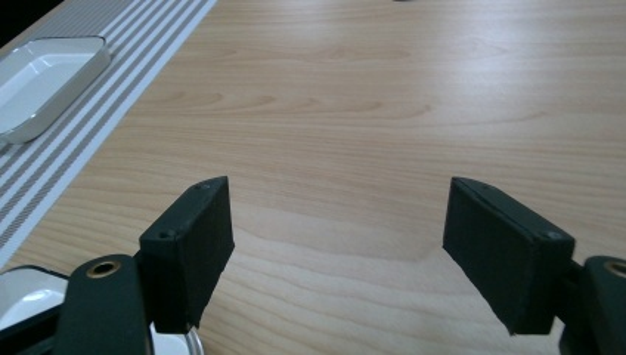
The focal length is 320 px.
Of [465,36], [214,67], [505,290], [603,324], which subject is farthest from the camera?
[214,67]

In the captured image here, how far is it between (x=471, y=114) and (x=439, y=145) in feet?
0.107

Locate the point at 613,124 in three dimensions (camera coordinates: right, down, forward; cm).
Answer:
(16.7, -2.9, 17.7)

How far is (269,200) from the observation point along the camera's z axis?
19.9cm

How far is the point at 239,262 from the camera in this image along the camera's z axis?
7.07 inches

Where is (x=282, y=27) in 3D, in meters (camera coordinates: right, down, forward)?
(-0.029, -0.148, 0.317)

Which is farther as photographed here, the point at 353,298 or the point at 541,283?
the point at 353,298

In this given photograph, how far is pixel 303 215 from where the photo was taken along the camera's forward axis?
18.8 centimetres

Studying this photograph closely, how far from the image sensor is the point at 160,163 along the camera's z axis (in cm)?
24.1

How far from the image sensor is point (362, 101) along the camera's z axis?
0.760 feet

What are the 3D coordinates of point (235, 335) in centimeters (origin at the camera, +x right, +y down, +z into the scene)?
(-3.8, 7.7, 15.7)

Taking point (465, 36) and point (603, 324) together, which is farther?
point (465, 36)

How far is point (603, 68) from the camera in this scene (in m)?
0.201

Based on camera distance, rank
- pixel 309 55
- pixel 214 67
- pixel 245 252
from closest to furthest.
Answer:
pixel 245 252
pixel 309 55
pixel 214 67

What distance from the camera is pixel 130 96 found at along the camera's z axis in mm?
303

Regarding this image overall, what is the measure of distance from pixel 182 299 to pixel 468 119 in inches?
7.63

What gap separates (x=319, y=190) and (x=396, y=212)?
1.86 inches

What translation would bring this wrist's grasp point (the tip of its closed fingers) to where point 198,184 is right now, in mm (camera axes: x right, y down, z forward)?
(-41, -5, -20)

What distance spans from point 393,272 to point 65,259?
0.207m

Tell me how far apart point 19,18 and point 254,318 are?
0.622 metres

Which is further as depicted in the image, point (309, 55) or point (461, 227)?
point (309, 55)

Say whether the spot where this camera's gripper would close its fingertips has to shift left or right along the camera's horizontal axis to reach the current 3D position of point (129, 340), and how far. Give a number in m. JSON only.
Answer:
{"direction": "left", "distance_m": 0.037}

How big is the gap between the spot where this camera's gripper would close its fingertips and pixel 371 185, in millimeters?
81

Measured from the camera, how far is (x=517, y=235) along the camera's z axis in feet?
0.228

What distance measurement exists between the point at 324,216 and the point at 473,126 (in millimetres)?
108

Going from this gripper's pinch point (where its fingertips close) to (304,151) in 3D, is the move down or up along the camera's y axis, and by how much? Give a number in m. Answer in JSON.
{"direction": "up", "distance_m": 0.024}

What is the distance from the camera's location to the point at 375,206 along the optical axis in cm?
18.1
